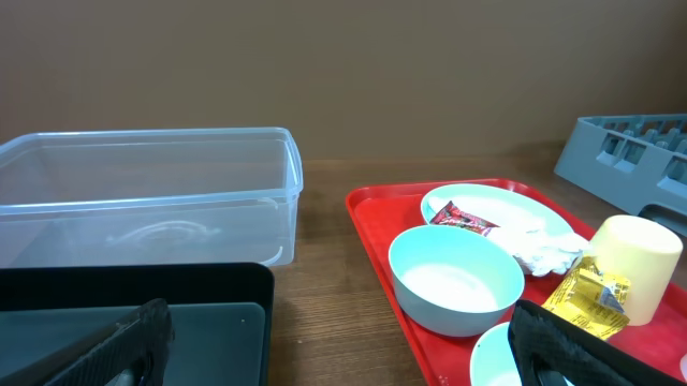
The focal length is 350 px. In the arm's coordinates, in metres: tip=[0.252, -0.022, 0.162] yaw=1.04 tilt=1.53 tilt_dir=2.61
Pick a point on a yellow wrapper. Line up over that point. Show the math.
Yellow wrapper: at (587, 298)
Where the gripper would land: below the image
Error right in the image ≈ 0.226 m
Error up in the image ≈ 0.158 m
Image right, in the arm's axes = (cos(yaw), sin(yaw)) = (cos(1.04), sin(1.04)) = (0.506, 0.862)
Image up, in the arm's axes = (-sin(yaw), cos(yaw)) = (-0.862, 0.506)
Move = error right * image right + error up * image up = 0.226 * (0.506, 0.862) + 0.158 * (-0.862, 0.506) = (-0.022, 0.275) m
Target = tip + move = (0.252, -0.022) + (-0.022, 0.275) = (0.230, 0.253) m
Distance to move = sqrt((-0.022)^2 + 0.275^2) = 0.276 m
Lined up to begin with (within 0.02 m)? 0.276 >= 0.02, so no
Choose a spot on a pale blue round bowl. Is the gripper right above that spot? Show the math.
Pale blue round bowl: at (430, 245)
Where the gripper would land: below the image
Error right in the image ≈ 0.100 m
Error up in the image ≈ 0.230 m
Image right, in the arm's axes = (cos(yaw), sin(yaw)) = (cos(1.04), sin(1.04)) = (0.506, 0.862)
Image up, in the arm's axes = (-sin(yaw), cos(yaw)) = (-0.862, 0.506)
Move = error right * image right + error up * image up = 0.100 * (0.506, 0.862) + 0.230 * (-0.862, 0.506) = (-0.148, 0.203) m
Target = tip + move = (0.252, -0.022) + (-0.148, 0.203) = (0.104, 0.181) m
Distance to move = sqrt((-0.148)^2 + 0.203^2) = 0.251 m
Lined up (within 0.02 m)? 0.251 >= 0.02, so no
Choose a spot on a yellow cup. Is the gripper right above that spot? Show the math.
Yellow cup: at (636, 246)
Where the gripper would land: below the image
Error right in the image ≈ 0.262 m
Error up in the image ≈ 0.176 m
Image right, in the arm's axes = (cos(yaw), sin(yaw)) = (cos(1.04), sin(1.04)) = (0.506, 0.862)
Image up, in the arm's axes = (-sin(yaw), cos(yaw)) = (-0.862, 0.506)
Move = error right * image right + error up * image up = 0.262 * (0.506, 0.862) + 0.176 * (-0.862, 0.506) = (-0.019, 0.315) m
Target = tip + move = (0.252, -0.022) + (-0.019, 0.315) = (0.233, 0.293) m
Distance to move = sqrt((-0.019)^2 + 0.315^2) = 0.316 m
Lined up (within 0.02 m)? 0.316 >= 0.02, so no
